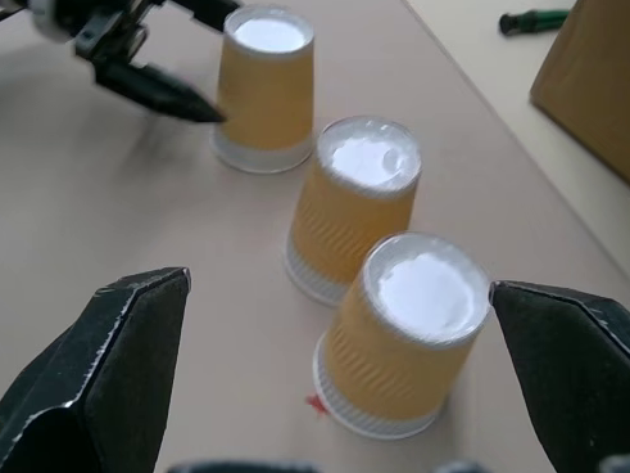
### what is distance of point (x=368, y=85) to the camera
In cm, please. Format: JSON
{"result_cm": 43.0}

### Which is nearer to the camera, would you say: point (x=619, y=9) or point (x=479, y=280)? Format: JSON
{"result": "point (x=479, y=280)"}

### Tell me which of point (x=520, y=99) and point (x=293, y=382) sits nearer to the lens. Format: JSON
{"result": "point (x=293, y=382)"}

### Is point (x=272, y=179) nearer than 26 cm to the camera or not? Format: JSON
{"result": false}

